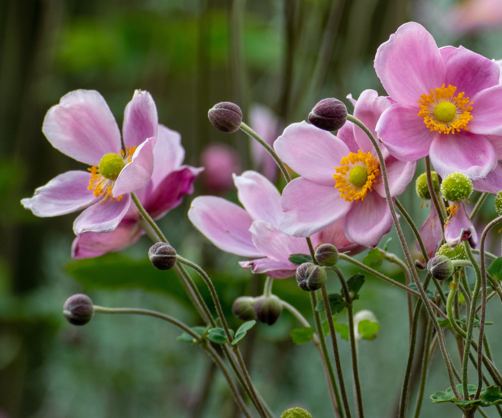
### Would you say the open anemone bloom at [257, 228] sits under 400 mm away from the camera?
Yes.

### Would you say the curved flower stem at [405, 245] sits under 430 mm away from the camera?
Yes.

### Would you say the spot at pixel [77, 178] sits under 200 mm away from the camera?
No.

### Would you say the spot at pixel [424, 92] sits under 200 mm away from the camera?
No.

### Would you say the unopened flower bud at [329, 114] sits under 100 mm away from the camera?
No.

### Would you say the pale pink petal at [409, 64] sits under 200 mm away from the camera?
No.

